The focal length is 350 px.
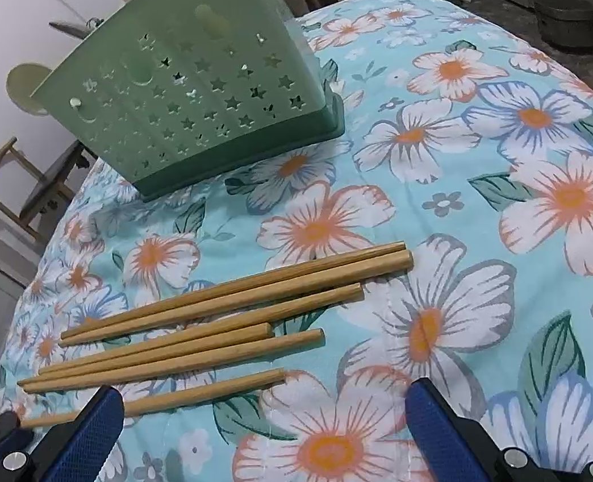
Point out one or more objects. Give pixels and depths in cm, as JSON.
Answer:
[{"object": "green star-punched holder", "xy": [204, 98], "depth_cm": 20.9}, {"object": "flowered bench", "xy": [522, 312], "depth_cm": 9.9}, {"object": "floral tablecloth", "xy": [522, 369], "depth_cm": 8.8}]

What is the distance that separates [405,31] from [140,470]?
1.172 feet

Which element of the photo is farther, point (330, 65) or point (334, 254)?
point (330, 65)

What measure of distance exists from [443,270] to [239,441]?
100 millimetres

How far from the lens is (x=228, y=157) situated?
24.6 centimetres

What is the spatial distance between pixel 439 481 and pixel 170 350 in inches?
5.10

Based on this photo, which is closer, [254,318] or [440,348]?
[440,348]

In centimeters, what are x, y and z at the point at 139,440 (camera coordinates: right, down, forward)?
(-7.1, 8.9, 12.9)

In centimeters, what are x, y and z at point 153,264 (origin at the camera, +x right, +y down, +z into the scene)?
(-8.7, 1.3, 20.1)

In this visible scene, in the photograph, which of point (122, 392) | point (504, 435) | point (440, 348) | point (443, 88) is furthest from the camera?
point (443, 88)

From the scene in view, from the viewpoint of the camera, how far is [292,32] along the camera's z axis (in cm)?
18.3

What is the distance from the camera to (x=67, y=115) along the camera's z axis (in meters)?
0.214

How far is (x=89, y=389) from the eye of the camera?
16.6cm

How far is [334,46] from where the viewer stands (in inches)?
11.17

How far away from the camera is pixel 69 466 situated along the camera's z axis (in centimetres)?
5.9

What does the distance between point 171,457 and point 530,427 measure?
5.30 inches

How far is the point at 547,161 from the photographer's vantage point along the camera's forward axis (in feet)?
0.424

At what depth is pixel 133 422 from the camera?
0.137 meters
